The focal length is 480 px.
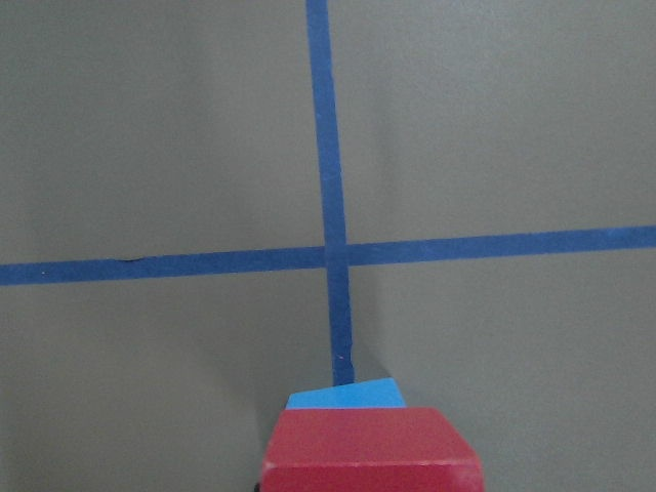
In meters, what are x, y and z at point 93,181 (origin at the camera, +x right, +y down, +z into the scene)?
(-0.108, -0.030, 0.218)

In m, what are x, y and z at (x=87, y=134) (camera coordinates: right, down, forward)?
(-0.110, -0.052, 0.218)

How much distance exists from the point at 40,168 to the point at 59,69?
0.047 m

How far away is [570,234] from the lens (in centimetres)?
21.2

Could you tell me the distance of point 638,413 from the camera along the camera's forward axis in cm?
21.1

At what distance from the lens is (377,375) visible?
0.214 meters

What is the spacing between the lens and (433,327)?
0.214 meters

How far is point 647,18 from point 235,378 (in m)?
0.246

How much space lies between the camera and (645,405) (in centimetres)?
21.1

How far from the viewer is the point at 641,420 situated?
0.211 m

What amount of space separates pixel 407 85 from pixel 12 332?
0.213m

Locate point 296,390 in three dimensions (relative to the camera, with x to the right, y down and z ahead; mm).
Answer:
(-14, 64, 215)

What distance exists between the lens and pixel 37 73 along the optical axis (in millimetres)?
219

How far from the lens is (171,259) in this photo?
8.56 inches

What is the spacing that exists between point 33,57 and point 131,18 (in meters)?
0.049

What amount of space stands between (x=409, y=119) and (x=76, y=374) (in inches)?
7.54

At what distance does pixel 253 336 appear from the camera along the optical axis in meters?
0.216

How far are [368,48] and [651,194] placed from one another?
5.58 inches
